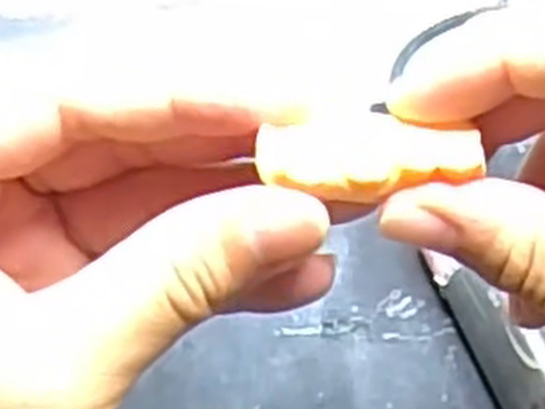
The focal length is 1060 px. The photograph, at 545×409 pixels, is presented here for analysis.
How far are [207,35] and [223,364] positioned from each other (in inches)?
5.73

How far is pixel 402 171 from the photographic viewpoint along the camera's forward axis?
0.618 ft

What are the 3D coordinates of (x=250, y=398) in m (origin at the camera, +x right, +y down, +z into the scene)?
(-0.006, 0.056, 0.305)

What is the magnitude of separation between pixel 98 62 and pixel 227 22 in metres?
0.051

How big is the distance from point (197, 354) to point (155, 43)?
139mm

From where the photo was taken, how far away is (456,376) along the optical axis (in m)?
0.303

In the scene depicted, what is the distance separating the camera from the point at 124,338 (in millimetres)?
186

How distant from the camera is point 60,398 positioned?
0.181m

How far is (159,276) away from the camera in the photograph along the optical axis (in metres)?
0.189

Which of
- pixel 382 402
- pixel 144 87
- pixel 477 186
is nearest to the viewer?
pixel 477 186

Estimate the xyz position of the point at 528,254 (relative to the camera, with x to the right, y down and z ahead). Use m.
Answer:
(0.045, 0.009, 0.184)

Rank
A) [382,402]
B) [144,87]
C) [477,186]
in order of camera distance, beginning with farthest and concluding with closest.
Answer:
[144,87]
[382,402]
[477,186]

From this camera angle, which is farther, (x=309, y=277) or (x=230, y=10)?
(x=230, y=10)

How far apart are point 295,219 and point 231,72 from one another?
21.4 centimetres

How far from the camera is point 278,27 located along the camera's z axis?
407 mm

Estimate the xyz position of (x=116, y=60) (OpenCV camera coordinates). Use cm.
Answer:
(-5.7, -5.3, 40.1)

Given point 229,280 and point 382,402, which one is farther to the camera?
point 382,402

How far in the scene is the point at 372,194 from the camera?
19.1 cm

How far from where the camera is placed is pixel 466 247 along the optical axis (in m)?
0.188

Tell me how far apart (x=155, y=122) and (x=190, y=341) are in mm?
141

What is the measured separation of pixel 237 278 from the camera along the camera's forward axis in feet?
0.638

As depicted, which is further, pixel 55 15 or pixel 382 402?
pixel 55 15
